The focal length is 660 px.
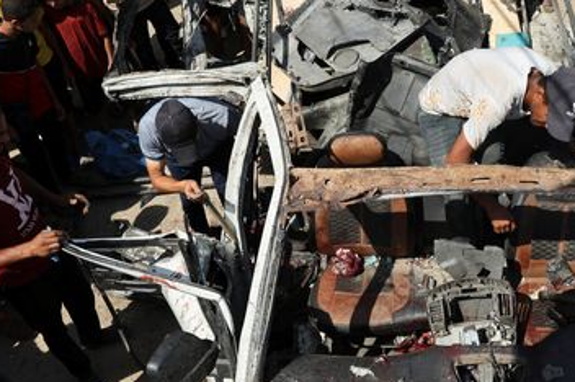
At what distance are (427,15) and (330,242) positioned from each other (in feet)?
7.08

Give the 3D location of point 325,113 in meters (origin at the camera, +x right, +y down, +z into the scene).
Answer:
(0.29, -0.53, 4.64)

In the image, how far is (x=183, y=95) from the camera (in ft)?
13.3

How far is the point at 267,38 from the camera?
4.81 meters

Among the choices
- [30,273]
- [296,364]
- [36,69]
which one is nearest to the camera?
[296,364]

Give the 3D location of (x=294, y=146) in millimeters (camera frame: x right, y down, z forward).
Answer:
(74, -293, 4531)

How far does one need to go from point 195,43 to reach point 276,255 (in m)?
2.95

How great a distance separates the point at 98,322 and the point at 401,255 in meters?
2.25

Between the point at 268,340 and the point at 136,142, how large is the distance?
3.39 meters

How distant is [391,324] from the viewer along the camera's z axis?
3.05 m

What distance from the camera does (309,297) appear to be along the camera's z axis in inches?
129

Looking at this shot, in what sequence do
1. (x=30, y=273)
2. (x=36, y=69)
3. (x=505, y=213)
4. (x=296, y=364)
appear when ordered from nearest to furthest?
(x=296, y=364)
(x=505, y=213)
(x=30, y=273)
(x=36, y=69)

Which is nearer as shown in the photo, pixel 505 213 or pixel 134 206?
pixel 505 213

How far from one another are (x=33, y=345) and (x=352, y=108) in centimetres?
264

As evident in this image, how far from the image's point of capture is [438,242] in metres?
3.25

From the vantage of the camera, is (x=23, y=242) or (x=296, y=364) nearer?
(x=296, y=364)

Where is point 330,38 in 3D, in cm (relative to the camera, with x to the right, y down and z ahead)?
(33, -107, 476)

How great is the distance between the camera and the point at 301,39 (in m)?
4.83

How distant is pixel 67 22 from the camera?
552 cm

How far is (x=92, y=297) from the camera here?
4447 millimetres

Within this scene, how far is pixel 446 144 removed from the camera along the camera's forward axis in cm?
382

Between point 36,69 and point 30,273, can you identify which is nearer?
point 30,273

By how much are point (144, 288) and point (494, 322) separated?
194 cm
